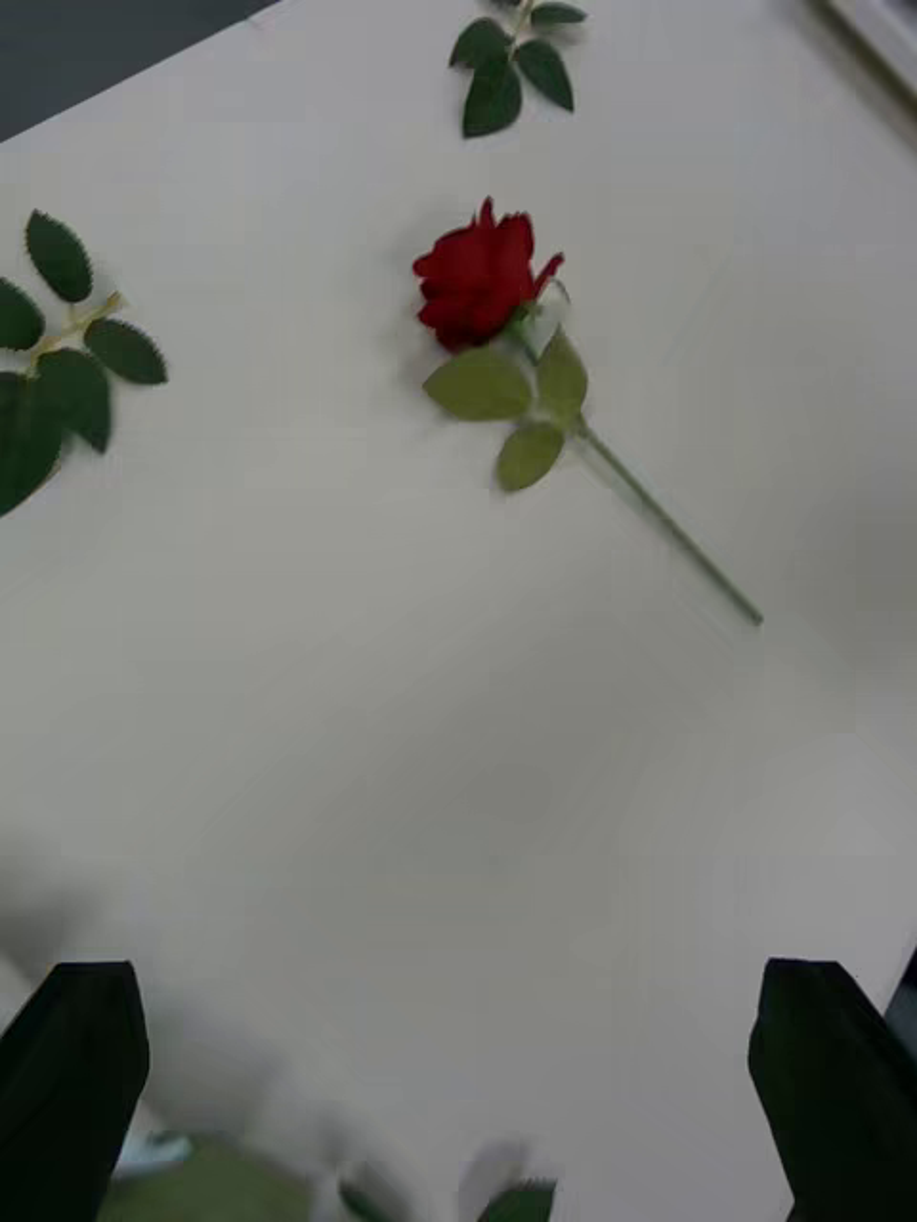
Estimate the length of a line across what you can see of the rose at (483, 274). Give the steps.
Actual size ≈ 8.3 cm
Edges: (425, 324), (532, 232)
Size in the image = √((532 - 425)² + (324 - 232)²) = 141 px
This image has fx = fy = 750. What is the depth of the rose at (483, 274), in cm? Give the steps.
Distance = focal length × actual size / size in the image = 750 × 8.3 / 141 = 44.1 cm
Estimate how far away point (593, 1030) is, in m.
0.40
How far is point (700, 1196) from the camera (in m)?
0.40
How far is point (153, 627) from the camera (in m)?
0.38
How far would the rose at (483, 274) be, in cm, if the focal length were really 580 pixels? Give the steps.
Distance = focal length × actual size / size in the image = 580 × 8.3 / 141 = 34.1 cm
